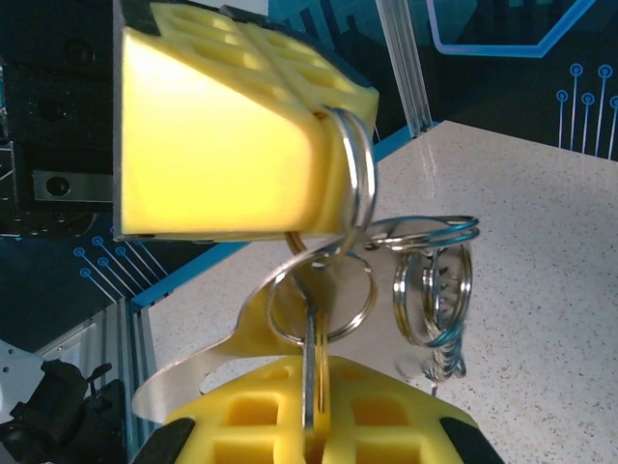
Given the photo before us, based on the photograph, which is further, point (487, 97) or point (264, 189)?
point (487, 97)

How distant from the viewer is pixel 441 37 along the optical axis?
0.682 m

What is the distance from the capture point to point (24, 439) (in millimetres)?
372

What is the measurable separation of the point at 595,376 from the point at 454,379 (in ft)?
0.397

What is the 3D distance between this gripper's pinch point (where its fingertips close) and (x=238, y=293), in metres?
0.541

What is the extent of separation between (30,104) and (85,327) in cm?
73.2

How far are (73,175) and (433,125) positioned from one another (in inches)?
32.86

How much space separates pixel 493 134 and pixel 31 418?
30.69 inches

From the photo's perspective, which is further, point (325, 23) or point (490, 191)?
point (325, 23)

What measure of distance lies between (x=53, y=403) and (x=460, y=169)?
0.654 m

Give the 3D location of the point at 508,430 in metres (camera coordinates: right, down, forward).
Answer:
(0.176, 0.173, 0.332)

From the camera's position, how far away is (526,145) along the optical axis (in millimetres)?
628

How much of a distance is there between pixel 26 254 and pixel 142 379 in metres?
0.305

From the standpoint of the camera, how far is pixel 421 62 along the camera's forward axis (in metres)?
0.766

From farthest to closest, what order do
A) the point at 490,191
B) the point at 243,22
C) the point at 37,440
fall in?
the point at 490,191 > the point at 37,440 > the point at 243,22

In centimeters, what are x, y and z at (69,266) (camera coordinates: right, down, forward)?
(-43.2, 5.5, 67.0)

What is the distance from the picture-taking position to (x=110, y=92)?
10.5cm

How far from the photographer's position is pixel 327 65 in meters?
0.085

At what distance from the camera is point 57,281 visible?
0.673 m

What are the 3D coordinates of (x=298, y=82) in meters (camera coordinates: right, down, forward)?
(-0.002, -0.027, 0.067)

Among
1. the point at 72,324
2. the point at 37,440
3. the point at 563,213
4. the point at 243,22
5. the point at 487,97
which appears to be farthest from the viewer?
the point at 72,324

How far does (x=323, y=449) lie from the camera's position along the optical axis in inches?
2.22

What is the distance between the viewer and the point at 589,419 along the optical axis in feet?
1.037

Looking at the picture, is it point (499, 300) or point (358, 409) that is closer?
point (358, 409)

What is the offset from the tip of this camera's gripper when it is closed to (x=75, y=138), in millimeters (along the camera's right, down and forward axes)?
(-68, -62, 13)

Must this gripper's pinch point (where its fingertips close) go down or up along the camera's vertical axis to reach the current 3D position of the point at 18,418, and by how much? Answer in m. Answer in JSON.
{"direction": "down", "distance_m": 0.143}

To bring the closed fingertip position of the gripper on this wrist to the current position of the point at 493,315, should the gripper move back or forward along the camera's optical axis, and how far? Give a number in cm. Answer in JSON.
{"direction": "forward", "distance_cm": 32.7}
